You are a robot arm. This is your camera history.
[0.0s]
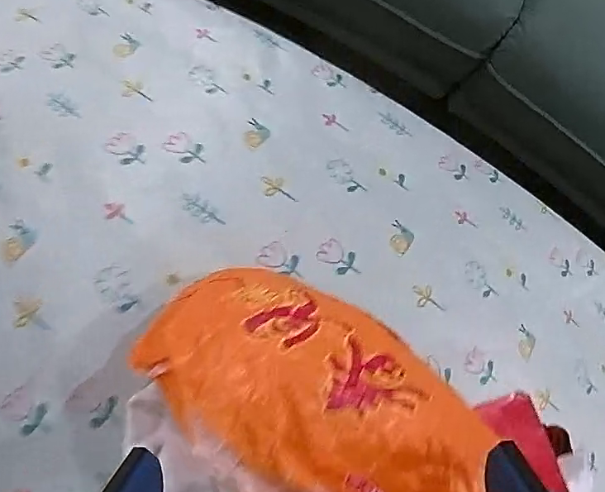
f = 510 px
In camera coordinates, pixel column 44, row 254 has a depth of 21.1 centimetres.
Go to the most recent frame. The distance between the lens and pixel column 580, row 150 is 63.2 centimetres.
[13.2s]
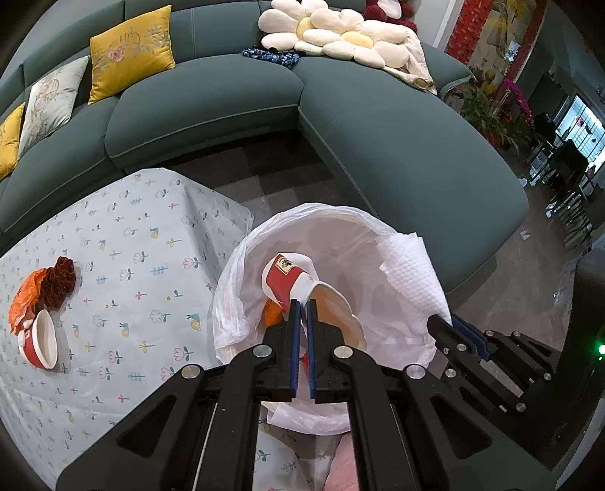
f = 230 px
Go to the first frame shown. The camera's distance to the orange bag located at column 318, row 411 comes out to 14.8 centimetres.
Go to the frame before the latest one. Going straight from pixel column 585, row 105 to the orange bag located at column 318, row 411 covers 63.4 centimetres.
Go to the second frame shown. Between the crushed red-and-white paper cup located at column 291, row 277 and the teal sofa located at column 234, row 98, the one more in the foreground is the crushed red-and-white paper cup.
